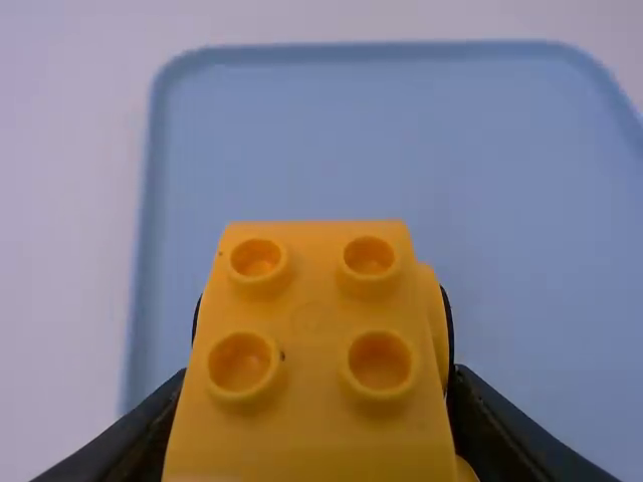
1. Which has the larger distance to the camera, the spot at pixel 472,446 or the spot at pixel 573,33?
the spot at pixel 573,33
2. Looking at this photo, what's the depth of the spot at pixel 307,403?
around 6.3 cm
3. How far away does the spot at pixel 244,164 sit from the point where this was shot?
around 20.2 cm
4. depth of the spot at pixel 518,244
around 19.1 cm
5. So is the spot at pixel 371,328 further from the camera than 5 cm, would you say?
yes
